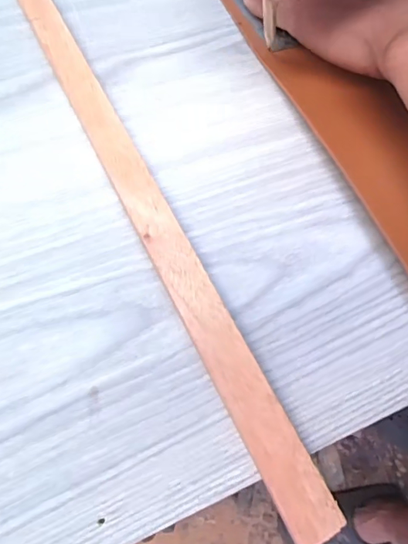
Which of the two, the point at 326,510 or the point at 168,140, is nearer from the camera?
the point at 326,510

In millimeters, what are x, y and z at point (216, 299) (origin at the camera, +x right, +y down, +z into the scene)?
(6, 12, 210)

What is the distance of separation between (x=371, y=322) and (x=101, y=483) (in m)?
0.134

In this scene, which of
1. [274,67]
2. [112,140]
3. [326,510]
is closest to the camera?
[326,510]

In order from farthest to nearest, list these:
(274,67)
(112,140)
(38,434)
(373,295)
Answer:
(274,67) > (112,140) > (373,295) > (38,434)

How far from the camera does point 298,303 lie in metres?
0.221

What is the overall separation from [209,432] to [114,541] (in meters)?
0.050

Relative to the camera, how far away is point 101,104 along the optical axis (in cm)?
25.7

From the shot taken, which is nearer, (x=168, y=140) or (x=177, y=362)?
(x=177, y=362)

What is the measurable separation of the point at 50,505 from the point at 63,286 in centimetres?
8.9

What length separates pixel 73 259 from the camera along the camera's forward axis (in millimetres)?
231

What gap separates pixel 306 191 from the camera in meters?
0.248

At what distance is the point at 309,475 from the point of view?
18.0cm

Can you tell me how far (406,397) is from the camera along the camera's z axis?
0.666 ft

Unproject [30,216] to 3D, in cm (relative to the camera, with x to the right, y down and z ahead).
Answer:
(-8.8, -2.9, 24.1)

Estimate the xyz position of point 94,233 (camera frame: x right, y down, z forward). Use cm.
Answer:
(-5.5, -2.0, 23.7)

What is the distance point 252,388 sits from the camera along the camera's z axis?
0.193 metres

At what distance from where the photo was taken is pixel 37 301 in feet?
0.729

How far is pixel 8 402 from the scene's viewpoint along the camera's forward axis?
8.00 inches

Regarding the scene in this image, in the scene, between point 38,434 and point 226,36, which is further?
point 226,36

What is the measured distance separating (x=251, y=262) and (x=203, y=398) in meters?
0.068

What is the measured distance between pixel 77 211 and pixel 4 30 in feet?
0.511

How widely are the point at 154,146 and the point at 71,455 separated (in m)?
0.160
